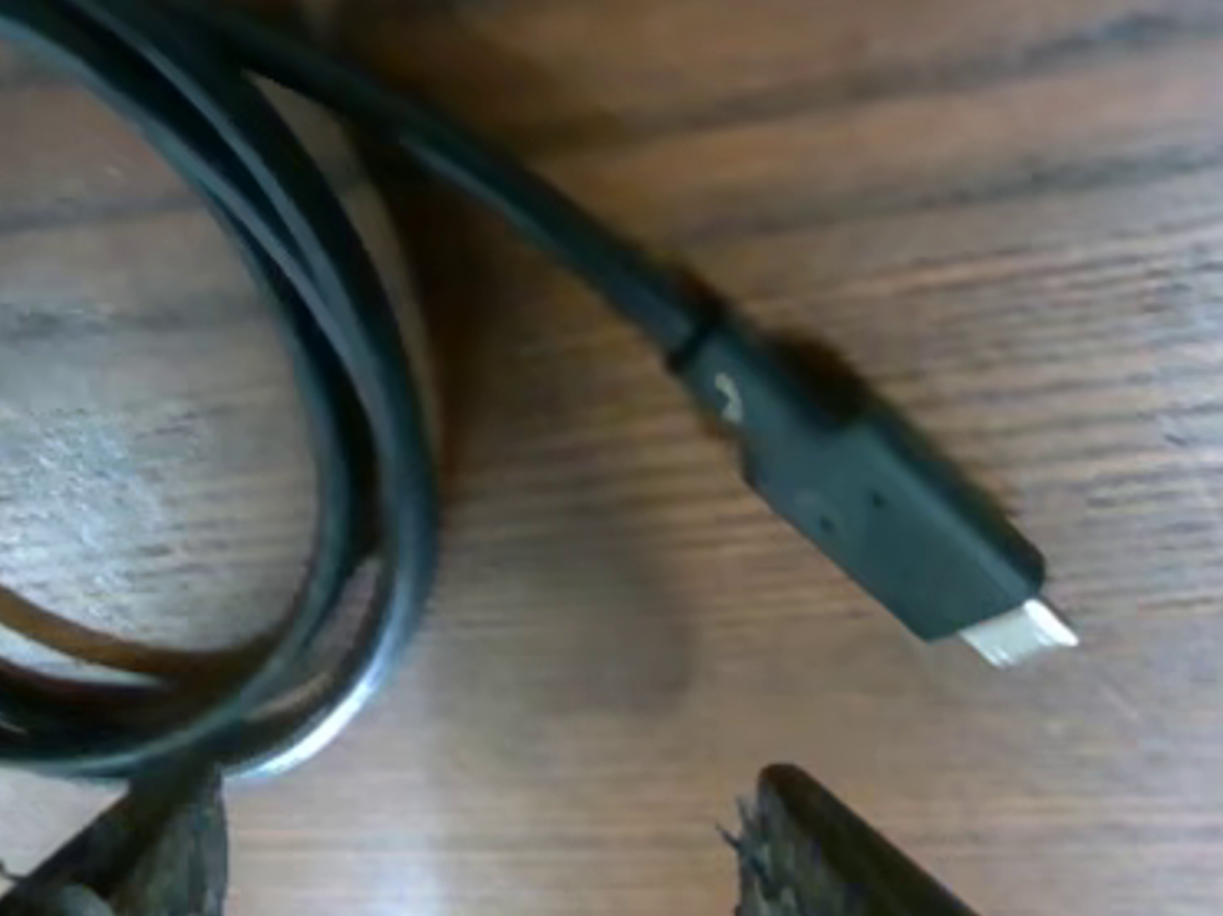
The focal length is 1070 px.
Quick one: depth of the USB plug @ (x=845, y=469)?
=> About 0.083 m.
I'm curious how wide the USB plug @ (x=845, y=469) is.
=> About 0.011 m.
